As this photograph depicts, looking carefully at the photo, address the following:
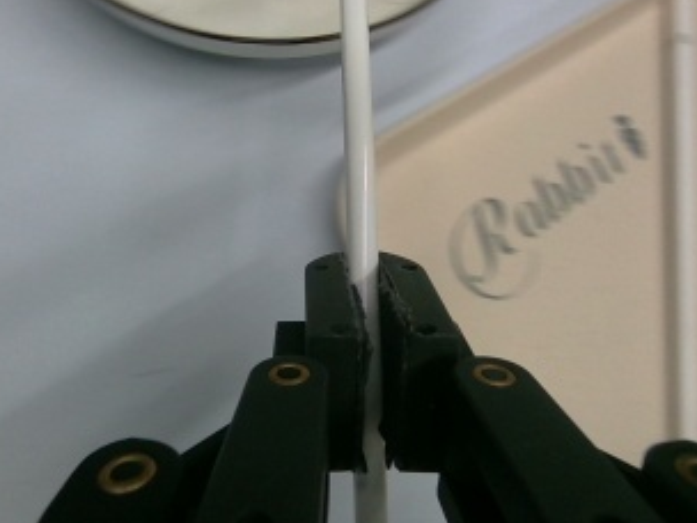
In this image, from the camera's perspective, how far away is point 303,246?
0.558 feet

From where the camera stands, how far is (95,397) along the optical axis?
0.474ft

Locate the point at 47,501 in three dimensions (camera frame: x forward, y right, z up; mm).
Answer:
(133, -85, -67)

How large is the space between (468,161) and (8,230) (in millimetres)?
163

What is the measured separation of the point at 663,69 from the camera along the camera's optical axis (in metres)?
0.221

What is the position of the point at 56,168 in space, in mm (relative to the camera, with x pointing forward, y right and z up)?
(167, -102, 33)

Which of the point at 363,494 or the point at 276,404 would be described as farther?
the point at 363,494

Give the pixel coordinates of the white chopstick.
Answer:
(358, 161)

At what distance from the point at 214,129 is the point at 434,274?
95 millimetres

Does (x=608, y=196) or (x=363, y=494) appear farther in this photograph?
(x=608, y=196)

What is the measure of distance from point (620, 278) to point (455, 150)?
0.243ft

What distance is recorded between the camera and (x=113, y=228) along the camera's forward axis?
0.535 ft

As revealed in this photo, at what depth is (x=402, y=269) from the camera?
0.096 metres

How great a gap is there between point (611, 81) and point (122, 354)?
0.713 feet

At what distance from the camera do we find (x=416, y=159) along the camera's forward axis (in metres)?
0.186

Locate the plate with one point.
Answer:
(209, 24)

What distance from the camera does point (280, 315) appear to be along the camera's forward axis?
160 millimetres

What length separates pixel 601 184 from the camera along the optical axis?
0.195 metres
